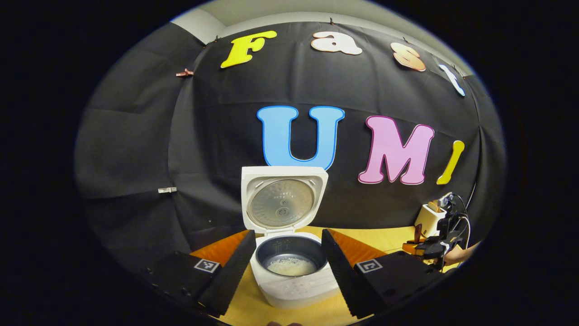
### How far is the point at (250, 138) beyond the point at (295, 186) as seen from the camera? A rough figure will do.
19 cm.

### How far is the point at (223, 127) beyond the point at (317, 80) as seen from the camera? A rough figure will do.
12 cm.

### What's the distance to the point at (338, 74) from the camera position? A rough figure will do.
45 cm.

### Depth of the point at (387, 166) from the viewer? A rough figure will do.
51 cm.

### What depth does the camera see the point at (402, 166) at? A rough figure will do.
49 cm.

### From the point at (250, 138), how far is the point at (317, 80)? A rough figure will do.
39 cm.

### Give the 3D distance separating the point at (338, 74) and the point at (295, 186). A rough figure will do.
51 cm.

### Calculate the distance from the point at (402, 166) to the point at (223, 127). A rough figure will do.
82 cm.

